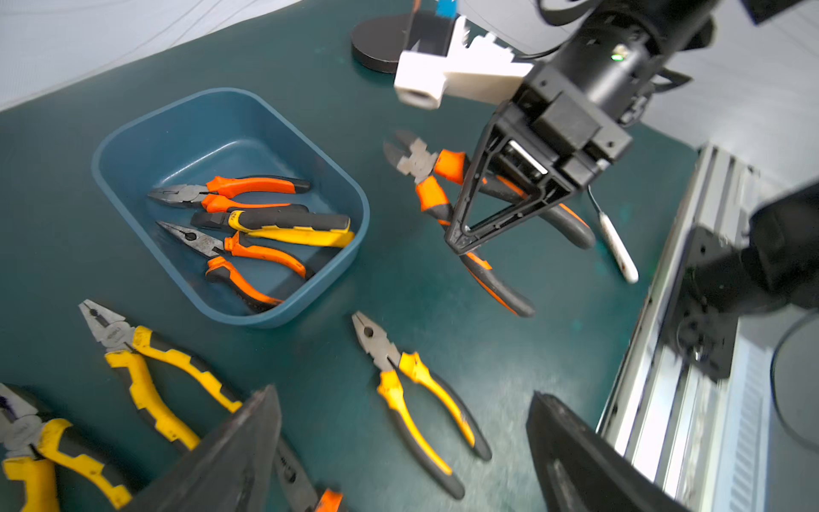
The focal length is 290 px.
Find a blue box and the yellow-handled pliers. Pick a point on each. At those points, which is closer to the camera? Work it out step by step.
Blue box: at (217, 134), depth ≈ 34.1 cm
Yellow-handled pliers: at (129, 342), depth ≈ 23.9 cm
Comparison: 23.9 < 34.1
Closer: yellow-handled pliers
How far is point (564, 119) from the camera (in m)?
0.152
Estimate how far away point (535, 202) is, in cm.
17.6
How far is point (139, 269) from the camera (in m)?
0.282
